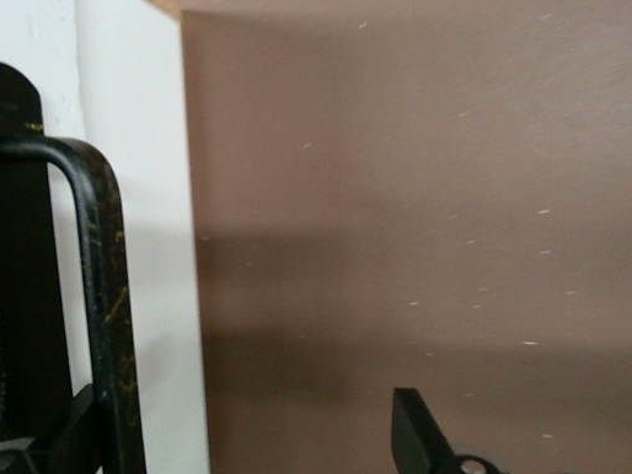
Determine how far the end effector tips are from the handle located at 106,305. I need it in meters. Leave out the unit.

0.070

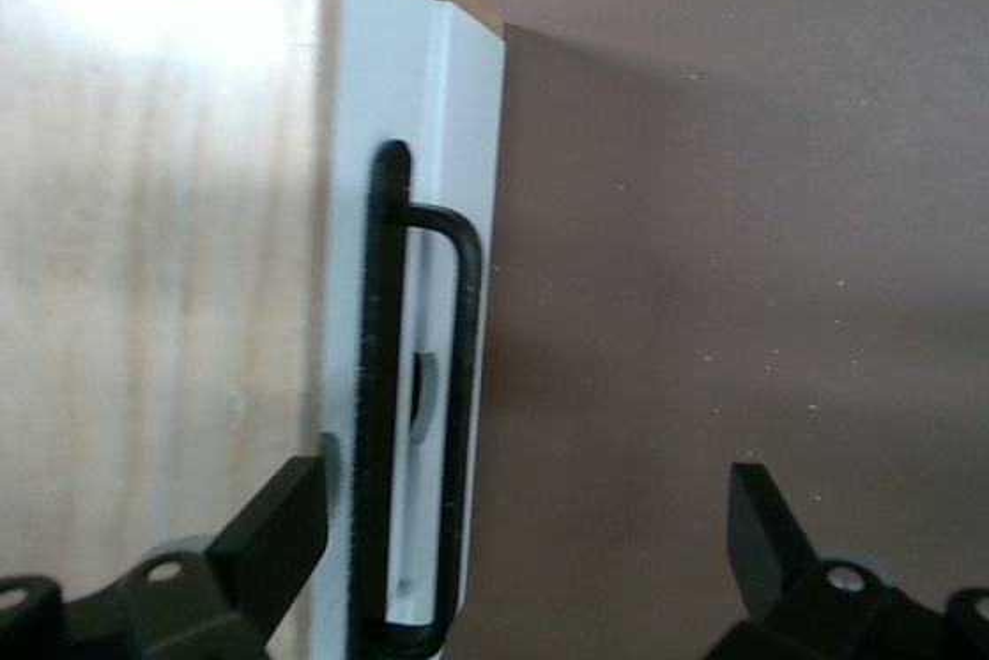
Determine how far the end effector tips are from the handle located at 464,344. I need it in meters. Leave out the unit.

0.073

